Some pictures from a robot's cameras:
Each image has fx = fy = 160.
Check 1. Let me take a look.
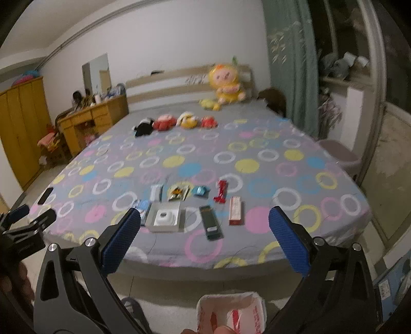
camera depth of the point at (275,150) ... 0.77 m
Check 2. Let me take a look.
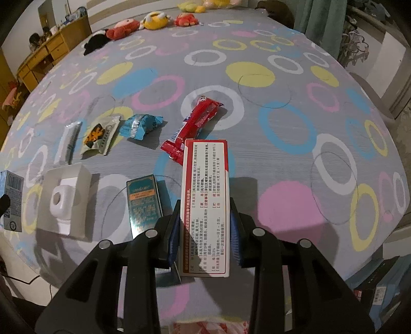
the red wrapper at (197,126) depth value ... 0.20 m
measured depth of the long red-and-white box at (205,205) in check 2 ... 0.10 m
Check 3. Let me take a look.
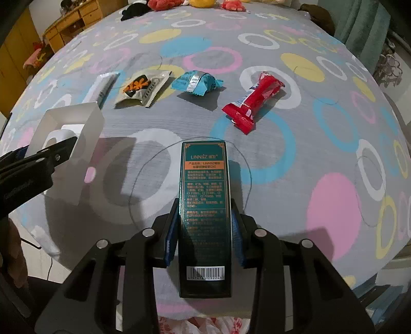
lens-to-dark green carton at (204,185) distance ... 0.11 m
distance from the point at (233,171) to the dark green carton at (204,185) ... 0.05 m
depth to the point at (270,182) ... 0.14 m
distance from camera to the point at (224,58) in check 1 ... 1.79 m
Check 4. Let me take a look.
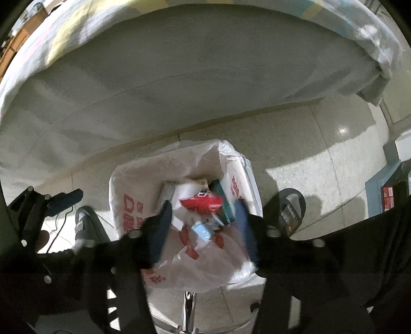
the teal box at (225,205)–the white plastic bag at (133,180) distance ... 0.22 m
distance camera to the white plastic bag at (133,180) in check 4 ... 0.28 m
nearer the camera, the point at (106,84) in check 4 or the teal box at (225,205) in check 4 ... The point at (106,84) in check 4
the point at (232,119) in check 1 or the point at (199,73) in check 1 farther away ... The point at (199,73) in check 1
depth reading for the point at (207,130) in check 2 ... 0.22 m
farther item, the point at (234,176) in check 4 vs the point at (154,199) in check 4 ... The point at (154,199) in check 4
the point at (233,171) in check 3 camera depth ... 0.15 m
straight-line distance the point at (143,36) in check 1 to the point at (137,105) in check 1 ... 1.11 m
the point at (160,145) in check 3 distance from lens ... 0.16 m
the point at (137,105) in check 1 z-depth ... 2.07 m
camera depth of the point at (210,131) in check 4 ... 0.47 m
